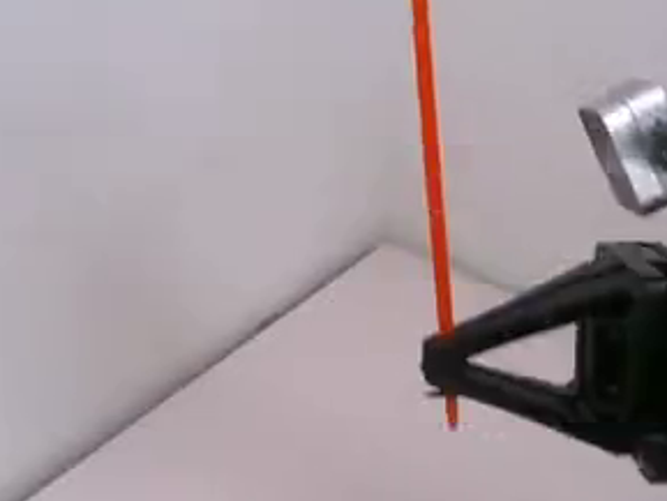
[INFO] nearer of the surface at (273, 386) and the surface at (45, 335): surface at (45, 335)
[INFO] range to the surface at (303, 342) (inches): 34.9
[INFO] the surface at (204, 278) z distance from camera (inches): 31.3
